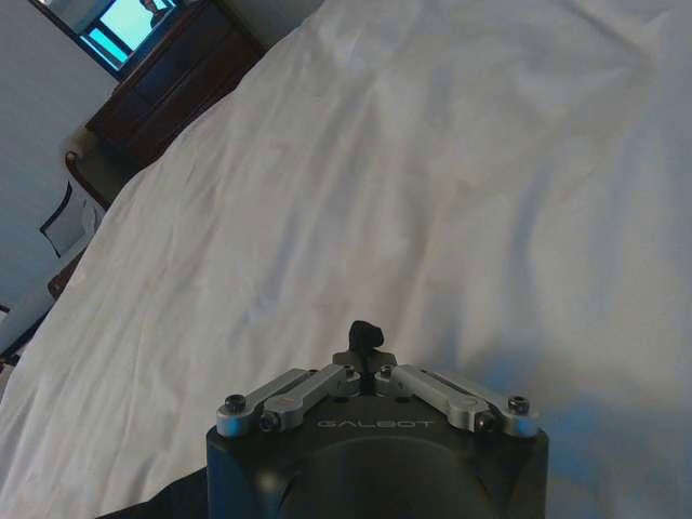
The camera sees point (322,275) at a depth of 14.4 inches.
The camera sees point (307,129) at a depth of 22.8 inches.
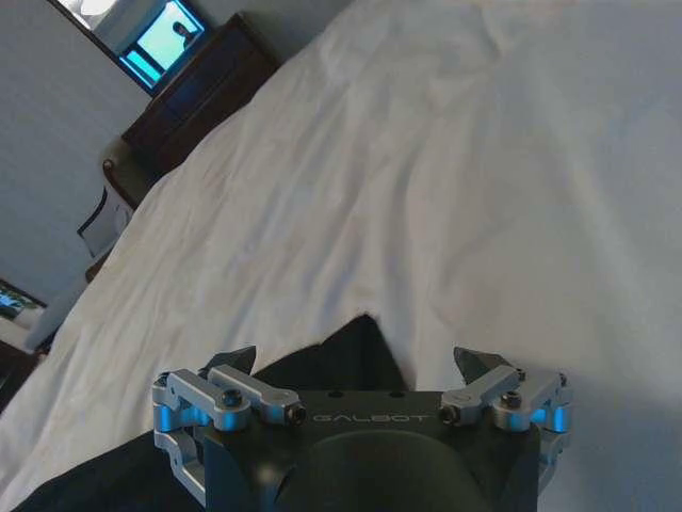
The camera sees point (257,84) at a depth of 110.1 inches.
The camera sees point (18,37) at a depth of 113.3 inches.
